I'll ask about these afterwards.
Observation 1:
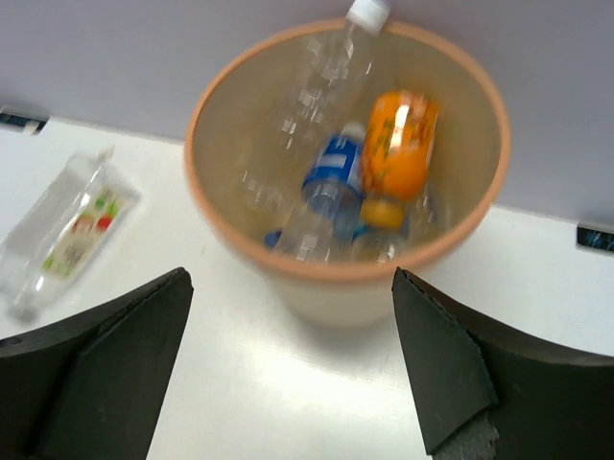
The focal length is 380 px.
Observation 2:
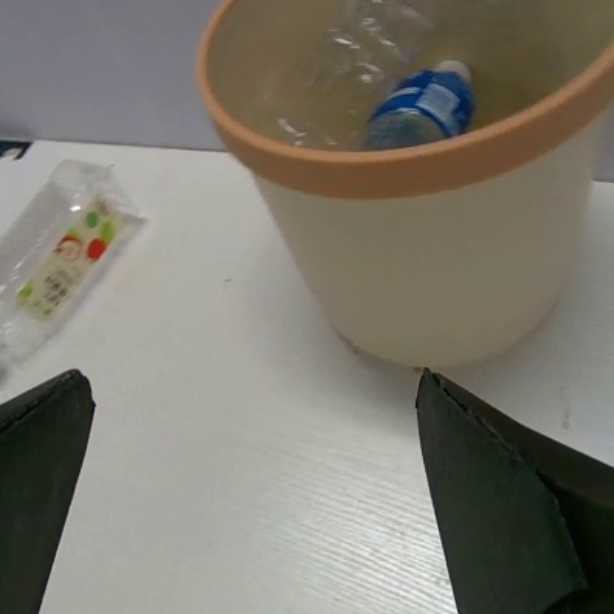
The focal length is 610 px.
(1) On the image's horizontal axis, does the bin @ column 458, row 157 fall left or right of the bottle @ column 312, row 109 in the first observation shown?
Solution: right
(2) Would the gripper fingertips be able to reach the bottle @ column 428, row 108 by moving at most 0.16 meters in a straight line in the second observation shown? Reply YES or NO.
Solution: NO
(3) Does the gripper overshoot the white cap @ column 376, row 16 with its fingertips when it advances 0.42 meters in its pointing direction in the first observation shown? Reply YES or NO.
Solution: YES
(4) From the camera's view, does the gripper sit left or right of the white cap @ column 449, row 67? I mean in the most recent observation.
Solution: left
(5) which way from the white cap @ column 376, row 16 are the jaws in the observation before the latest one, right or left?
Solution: left
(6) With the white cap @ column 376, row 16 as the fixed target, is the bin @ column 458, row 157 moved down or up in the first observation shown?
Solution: up
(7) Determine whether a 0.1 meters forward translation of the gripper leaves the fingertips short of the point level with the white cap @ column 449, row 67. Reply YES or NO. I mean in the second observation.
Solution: YES
